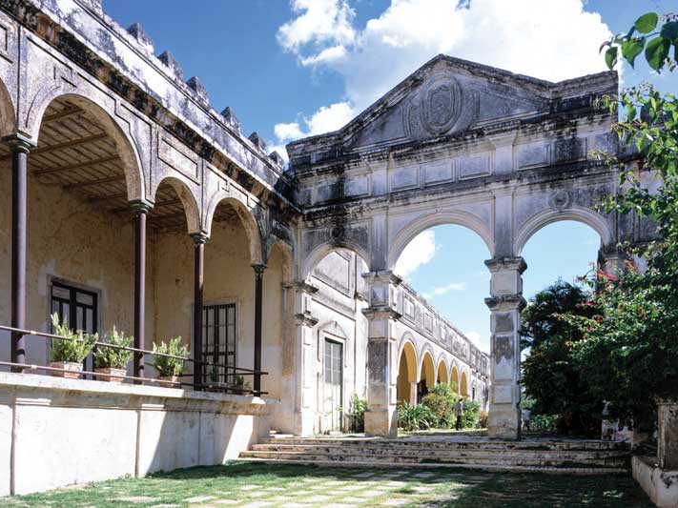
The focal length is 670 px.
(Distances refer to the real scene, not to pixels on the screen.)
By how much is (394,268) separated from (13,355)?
851cm

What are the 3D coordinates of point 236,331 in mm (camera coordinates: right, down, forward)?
(-2384, 1804, 15682)

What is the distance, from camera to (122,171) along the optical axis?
507 inches

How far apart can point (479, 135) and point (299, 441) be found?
717 centimetres

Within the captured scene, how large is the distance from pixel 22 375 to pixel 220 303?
338 inches

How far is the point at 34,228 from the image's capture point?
1277 cm

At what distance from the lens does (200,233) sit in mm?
12070

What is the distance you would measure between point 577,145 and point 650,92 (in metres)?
8.62

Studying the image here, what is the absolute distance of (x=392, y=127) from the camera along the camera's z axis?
15.1 metres

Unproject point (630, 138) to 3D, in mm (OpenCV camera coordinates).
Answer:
(2028, -802, 4714)

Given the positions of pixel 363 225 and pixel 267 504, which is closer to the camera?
pixel 267 504

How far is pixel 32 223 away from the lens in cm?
1273

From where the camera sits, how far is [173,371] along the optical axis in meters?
10.8

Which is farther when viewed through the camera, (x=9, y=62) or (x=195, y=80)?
(x=195, y=80)

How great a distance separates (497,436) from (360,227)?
17.2 ft

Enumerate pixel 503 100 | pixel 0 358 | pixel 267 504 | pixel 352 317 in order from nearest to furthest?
pixel 267 504
pixel 0 358
pixel 503 100
pixel 352 317

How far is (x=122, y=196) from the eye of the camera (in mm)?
14317

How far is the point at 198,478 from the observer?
9.37m

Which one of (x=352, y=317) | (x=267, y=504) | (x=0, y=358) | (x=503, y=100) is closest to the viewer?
(x=267, y=504)

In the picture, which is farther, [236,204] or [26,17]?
[236,204]

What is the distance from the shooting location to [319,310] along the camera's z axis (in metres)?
16.7

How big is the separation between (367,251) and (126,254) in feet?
18.2

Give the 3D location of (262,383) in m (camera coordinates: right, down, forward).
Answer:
(-1.73, 2.94, 15.22)
